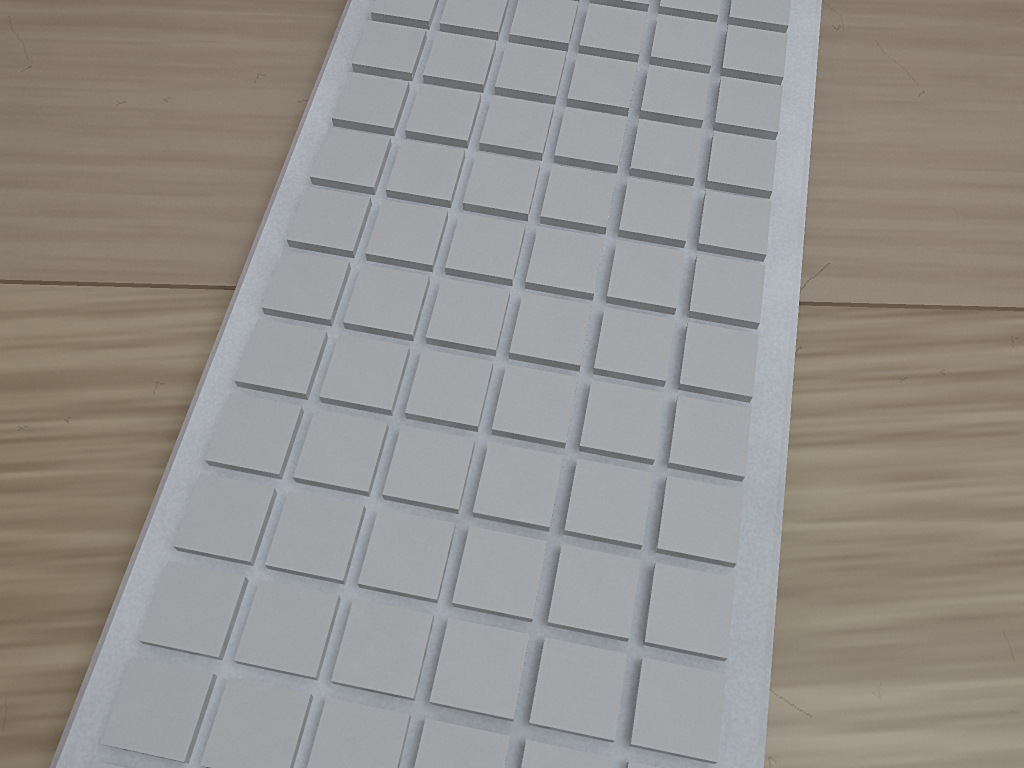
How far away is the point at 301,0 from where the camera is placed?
0.289 meters

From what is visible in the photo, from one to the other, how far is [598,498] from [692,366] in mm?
38

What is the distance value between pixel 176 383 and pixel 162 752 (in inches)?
3.48

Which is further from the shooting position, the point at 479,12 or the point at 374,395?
the point at 479,12

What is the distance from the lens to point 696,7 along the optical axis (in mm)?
267

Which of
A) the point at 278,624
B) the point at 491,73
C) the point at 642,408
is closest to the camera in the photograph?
the point at 278,624

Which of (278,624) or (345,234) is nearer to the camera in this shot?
(278,624)

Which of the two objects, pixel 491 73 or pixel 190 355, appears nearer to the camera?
pixel 190 355

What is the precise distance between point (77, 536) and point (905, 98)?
24.3 cm

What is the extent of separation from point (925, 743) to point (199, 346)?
0.603ft

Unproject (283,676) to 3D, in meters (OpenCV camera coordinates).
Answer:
(-0.044, 0.056, 0.188)

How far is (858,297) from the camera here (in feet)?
0.805

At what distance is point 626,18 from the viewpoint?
0.265 meters

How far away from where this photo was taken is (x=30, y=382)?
0.233 m

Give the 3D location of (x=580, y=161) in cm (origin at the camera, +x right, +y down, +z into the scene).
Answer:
(1.7, -5.5, 24.3)

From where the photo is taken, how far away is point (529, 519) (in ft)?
0.655

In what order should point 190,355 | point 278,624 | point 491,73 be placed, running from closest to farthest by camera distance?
point 278,624
point 190,355
point 491,73

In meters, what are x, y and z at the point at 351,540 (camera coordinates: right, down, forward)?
(-0.032, 0.031, 0.197)

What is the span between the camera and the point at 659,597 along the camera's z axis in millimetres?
193

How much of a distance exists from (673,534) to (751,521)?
0.018 metres

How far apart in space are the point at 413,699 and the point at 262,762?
1.14 inches

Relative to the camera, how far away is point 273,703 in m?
0.182

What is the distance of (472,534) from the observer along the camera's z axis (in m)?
0.198
